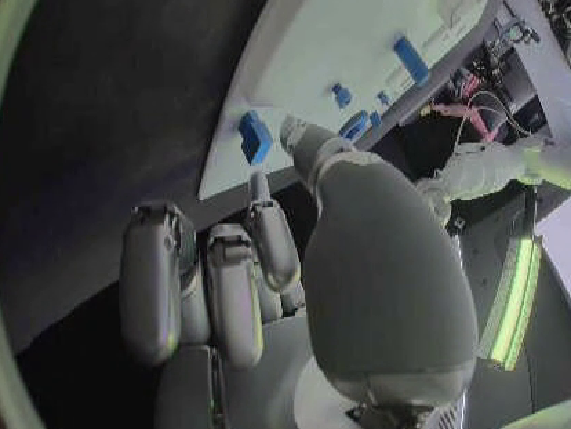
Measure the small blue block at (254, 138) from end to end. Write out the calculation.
Physical size ≈ 2.9 cm
Endpoints: (243, 116), (264, 157)
Apparent size = √((264 − 243)² + (157 − 116)²) = 46 px
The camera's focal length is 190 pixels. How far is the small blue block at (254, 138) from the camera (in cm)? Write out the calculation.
Depth = focal length × physical size ÷ apparent size = 190 × 2.9 ÷ 46 = 12.0 cm
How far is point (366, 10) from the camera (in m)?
0.084
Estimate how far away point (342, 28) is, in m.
0.089
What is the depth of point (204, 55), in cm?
7.3
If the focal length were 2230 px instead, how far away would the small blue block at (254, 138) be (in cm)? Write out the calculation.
Depth = focal length × physical size ÷ apparent size = 2230 × 2.9 ÷ 46 = 140.6 cm
